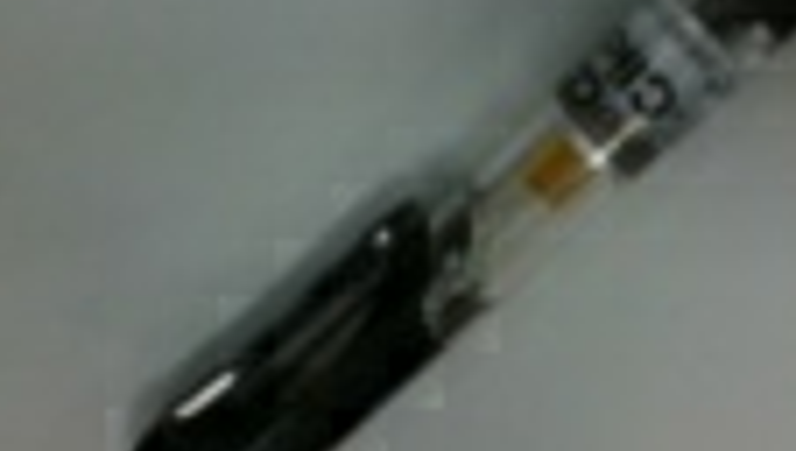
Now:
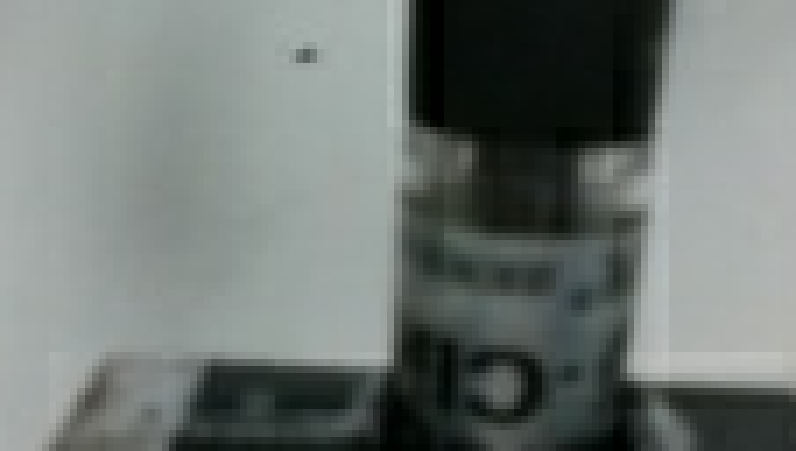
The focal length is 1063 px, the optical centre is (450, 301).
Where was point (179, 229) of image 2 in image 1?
out of view
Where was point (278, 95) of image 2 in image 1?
out of view
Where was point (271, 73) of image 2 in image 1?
out of view
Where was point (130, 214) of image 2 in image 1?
out of view
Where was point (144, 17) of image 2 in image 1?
out of view
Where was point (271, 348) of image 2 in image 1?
out of view
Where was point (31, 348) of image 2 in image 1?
out of view
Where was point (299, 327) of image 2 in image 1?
out of view
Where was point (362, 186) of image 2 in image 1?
out of view
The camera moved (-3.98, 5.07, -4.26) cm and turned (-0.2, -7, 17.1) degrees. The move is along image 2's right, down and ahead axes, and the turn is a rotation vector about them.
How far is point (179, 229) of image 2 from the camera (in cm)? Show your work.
In image 1: out of view, so can't triangulate
Estimated depth ≈ 18.7 cm
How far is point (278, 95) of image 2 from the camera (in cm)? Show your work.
In image 1: out of view, so can't triangulate
Estimated depth ≈ 17.6 cm
